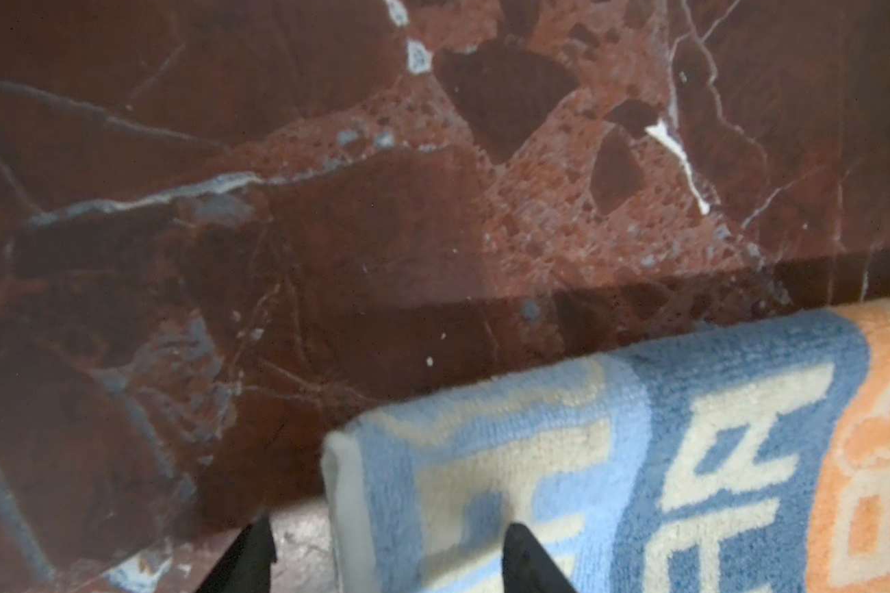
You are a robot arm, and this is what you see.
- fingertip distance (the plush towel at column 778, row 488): 108 millimetres.
